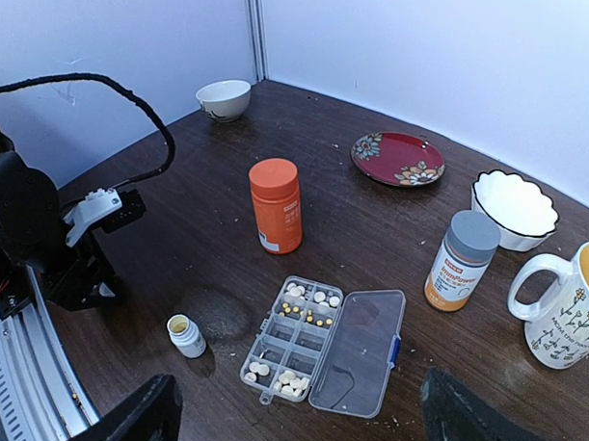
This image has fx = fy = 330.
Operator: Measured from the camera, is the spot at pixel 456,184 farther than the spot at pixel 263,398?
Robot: Yes
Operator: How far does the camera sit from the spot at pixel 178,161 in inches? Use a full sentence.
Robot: The spot at pixel 178,161 is at a depth of 22.3 inches.
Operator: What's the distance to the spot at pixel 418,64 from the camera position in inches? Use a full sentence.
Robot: The estimated depth of the spot at pixel 418,64 from the camera is 22.3 inches.
